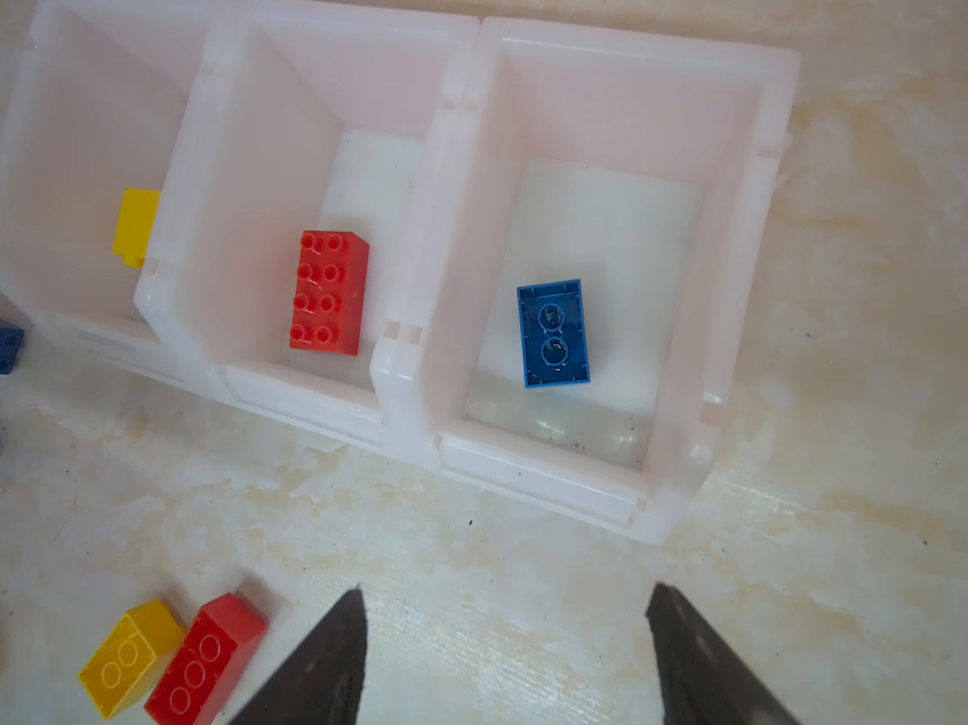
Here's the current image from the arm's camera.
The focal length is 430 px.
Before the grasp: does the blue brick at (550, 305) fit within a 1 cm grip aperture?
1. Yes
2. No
2.
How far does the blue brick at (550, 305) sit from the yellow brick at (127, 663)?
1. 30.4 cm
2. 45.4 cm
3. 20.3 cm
1.
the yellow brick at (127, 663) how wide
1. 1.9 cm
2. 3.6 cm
2.
